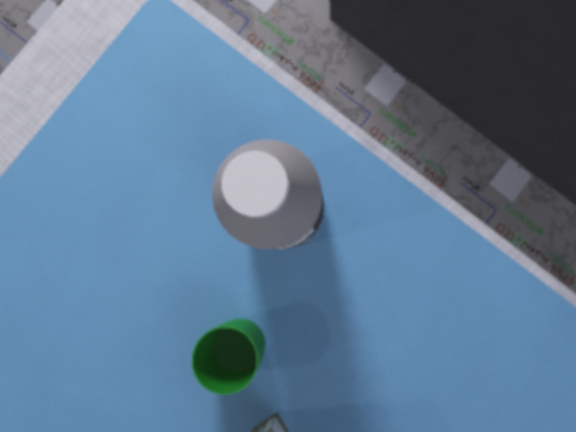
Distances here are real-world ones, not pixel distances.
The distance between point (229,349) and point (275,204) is 21 centimeters.
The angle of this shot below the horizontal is 85°.
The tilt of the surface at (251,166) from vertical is 90°.
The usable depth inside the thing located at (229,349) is 6 centimeters.
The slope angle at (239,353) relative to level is 0°.
